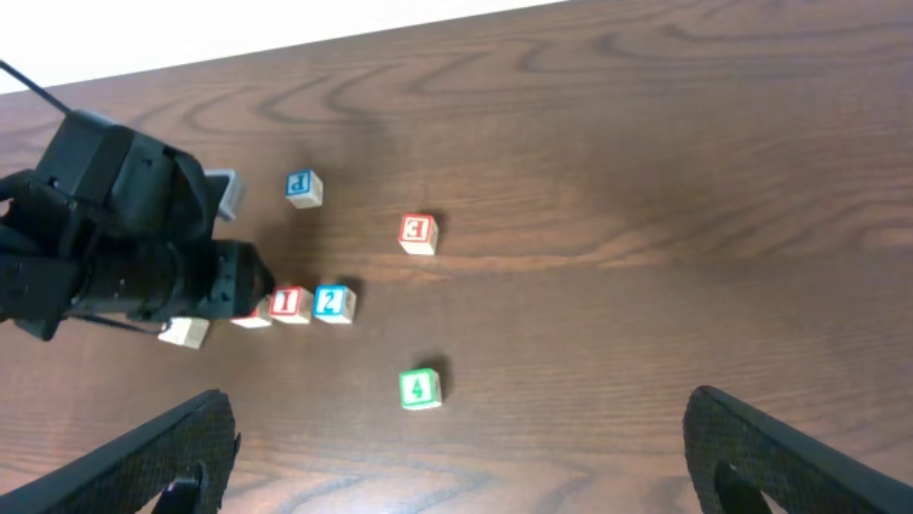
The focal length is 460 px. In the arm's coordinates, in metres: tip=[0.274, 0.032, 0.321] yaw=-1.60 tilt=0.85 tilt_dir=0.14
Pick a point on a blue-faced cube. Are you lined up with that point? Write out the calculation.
Blue-faced cube: pixel (334, 297)
Going straight down, the gripper lands at: (528, 445)
Error right in the image ≈ -0.176 m
Error up in the image ≈ 0.131 m
Image right, in the arm's axes = (cos(yaw), sin(yaw)) = (cos(-1.60), sin(-1.60)) = (-0.029, -1.000)
Image up, in the arm's axes = (-sin(yaw), cos(yaw)) = (1.000, -0.029)
Move = error right × image right + error up × image up = -0.176 × (-0.029, -1.000) + 0.131 × (1.000, -0.029) = (0.136, 0.172) m
New position = tip + move = (0.274, 0.032) + (0.136, 0.172) = (0.410, 0.204) m
Distance to move = √(0.136² + 0.172²) = 0.219 m
Lined up (within 0.02 m)? 0.219 ≥ 0.02, so no
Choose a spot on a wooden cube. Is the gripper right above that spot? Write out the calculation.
Wooden cube: pixel (293, 299)
Going straight down, the gripper lands at: (528, 445)
Error right in the image ≈ -0.220 m
Error up in the image ≈ 0.132 m
Image right, in the arm's axes = (cos(yaw), sin(yaw)) = (cos(-1.60), sin(-1.60)) = (-0.029, -1.000)
Image up, in the arm's axes = (-sin(yaw), cos(yaw)) = (1.000, -0.029)
Move = error right × image right + error up × image up = -0.220 × (-0.029, -1.000) + 0.132 × (1.000, -0.029) = (0.138, 0.216) m
New position = tip + move = (0.274, 0.032) + (0.138, 0.216) = (0.412, 0.248) m
Distance to move = √(0.138² + 0.216²) = 0.256 m
Lined up (within 0.02 m)? 0.256 ≥ 0.02, so no
